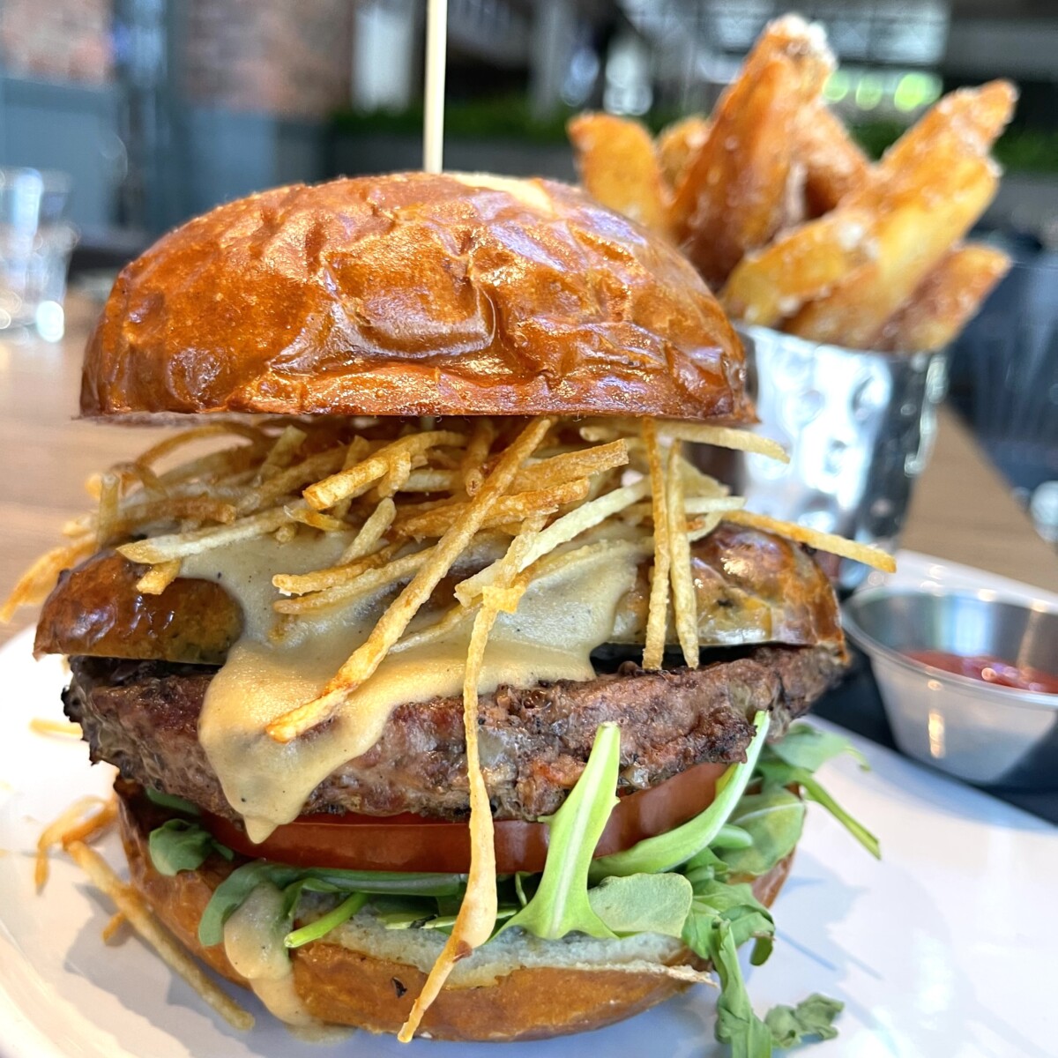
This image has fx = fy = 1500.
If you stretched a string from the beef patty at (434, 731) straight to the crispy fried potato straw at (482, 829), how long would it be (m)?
0.016 m

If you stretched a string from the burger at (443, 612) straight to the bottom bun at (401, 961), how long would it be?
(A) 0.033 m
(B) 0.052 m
B

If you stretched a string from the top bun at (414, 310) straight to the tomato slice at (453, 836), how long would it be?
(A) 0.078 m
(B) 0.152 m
A

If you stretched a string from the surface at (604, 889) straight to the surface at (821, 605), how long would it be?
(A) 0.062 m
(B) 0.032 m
A

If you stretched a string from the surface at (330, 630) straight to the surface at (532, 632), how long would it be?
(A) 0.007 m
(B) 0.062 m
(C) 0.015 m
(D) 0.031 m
D

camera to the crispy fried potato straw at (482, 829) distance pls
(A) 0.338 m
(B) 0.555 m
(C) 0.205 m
C

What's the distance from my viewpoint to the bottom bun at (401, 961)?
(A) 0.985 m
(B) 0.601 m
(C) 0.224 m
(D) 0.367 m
C

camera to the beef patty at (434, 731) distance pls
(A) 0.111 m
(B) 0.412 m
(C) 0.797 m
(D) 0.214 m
D

